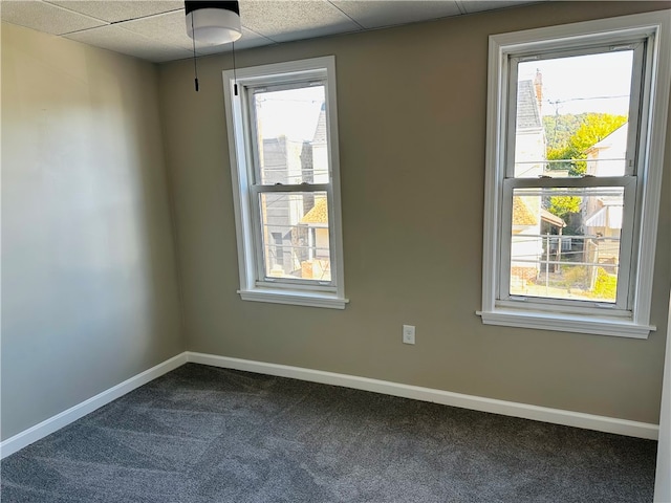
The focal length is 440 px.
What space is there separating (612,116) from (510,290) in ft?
3.49

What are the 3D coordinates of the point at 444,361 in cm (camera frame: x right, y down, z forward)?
(68, 68, 275)

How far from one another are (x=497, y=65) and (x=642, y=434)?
2.12 metres

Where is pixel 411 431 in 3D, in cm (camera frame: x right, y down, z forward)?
(43, 102, 250)

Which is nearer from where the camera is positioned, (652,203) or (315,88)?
(652,203)

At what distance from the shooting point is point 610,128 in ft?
7.45

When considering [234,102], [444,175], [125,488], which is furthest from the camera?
[234,102]

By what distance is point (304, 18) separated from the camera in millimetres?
2365

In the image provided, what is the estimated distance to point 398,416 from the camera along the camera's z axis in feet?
8.70

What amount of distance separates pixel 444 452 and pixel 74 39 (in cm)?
313

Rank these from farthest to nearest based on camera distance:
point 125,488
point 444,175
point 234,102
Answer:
1. point 234,102
2. point 444,175
3. point 125,488

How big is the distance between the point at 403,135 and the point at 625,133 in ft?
3.74

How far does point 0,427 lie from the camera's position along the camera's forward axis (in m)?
2.35

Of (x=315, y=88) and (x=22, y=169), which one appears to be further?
(x=315, y=88)

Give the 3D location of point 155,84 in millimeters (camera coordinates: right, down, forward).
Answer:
(-1306, -1215, 3203)

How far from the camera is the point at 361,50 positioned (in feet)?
8.63

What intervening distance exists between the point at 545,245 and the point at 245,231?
1958 millimetres

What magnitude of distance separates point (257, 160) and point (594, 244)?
2197 mm

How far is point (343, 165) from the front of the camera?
2783 mm

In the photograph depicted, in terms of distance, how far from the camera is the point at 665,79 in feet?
6.72

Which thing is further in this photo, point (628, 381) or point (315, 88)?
point (315, 88)

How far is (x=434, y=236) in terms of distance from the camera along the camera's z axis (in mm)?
2635

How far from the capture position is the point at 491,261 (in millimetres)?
2535
